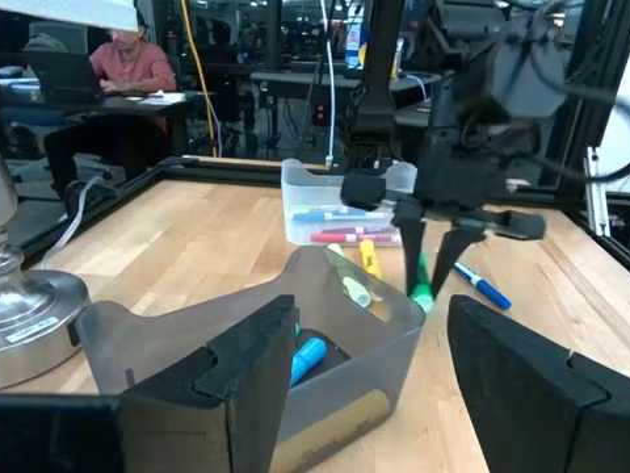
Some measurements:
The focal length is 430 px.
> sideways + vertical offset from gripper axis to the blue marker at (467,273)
Right 15.1 cm and down 14.7 cm.
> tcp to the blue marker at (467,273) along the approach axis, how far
34.8 cm.
